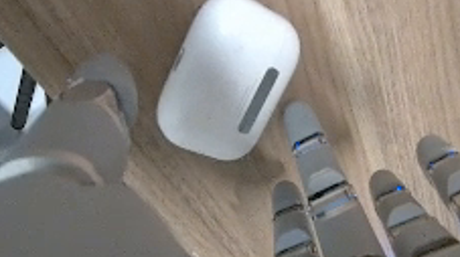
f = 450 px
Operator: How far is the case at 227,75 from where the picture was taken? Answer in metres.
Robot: That's 0.167 metres.
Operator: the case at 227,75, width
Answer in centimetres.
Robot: I'd put it at 4.0 centimetres.
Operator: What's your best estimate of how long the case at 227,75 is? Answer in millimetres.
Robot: Maybe 57 millimetres.
